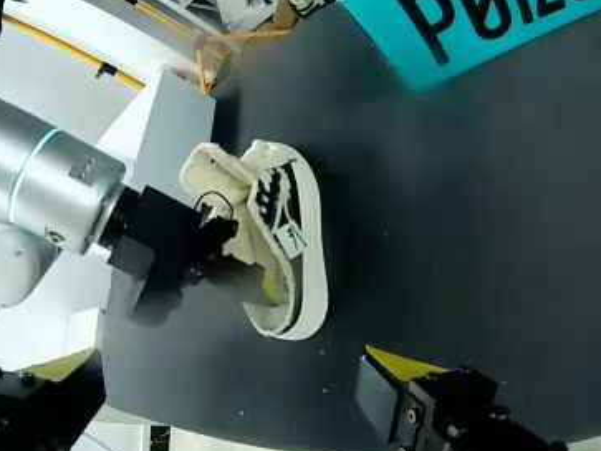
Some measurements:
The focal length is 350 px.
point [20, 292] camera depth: 25 cm
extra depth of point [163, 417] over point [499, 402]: 25 cm
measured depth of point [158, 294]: 26 cm
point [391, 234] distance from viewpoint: 34 cm
